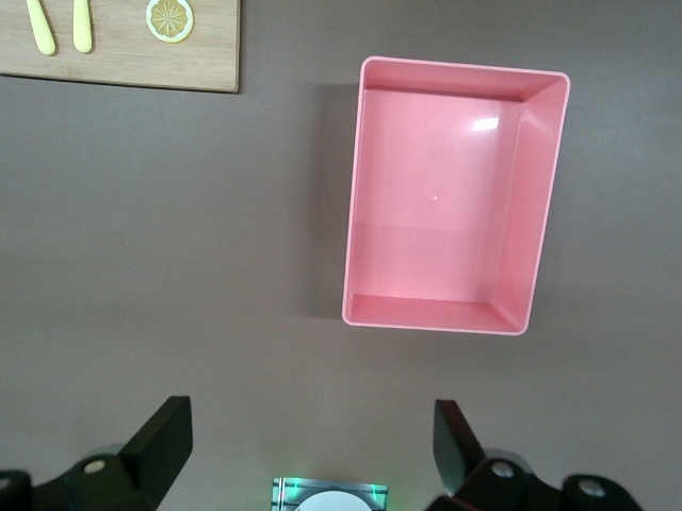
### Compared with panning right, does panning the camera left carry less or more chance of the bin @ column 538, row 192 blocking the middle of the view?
Less

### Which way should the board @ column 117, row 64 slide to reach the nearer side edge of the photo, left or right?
Left

